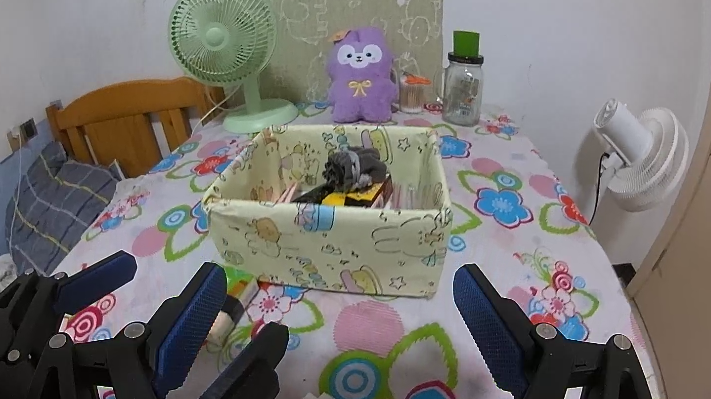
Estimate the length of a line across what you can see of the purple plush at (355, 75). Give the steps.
Real span: about 12.4 cm
Endpoints: (329, 76), (390, 74)
Span in pixels = sqrt((390 - 329)^2 + (76 - 74)^2) = 61 px
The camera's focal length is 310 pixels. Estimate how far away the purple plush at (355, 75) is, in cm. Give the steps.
Depth = focal length * real span / span in pixels = 310 * 12.4 / 61 = 63.0 cm
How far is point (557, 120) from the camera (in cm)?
64.9
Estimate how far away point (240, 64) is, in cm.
50.3
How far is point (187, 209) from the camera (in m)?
0.392
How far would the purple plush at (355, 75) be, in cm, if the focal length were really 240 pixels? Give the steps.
Depth = focal length * real span / span in pixels = 240 * 12.4 / 61 = 48.8 cm
